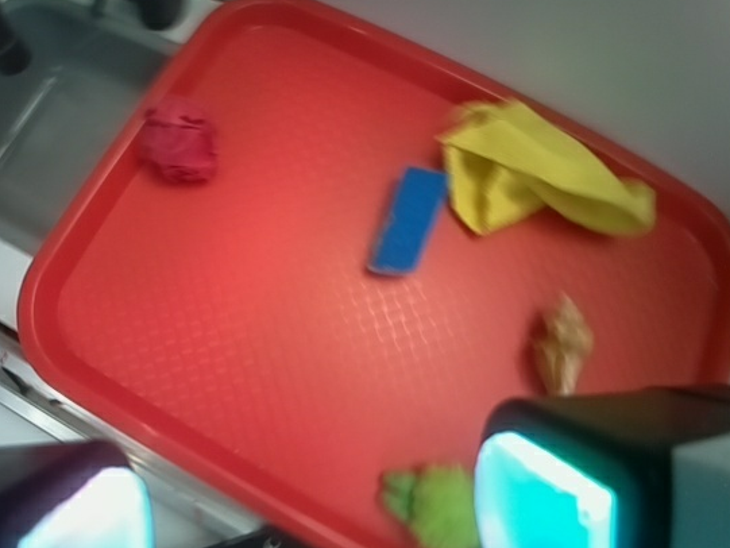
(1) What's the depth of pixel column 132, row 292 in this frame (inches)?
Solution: 10.5
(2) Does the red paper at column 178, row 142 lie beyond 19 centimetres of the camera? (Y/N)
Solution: Y
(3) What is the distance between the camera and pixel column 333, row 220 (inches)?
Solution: 11.8
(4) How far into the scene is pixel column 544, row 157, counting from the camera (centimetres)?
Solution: 30.7
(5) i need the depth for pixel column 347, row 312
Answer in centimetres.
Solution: 28.7
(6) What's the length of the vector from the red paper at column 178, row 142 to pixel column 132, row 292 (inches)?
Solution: 4.0
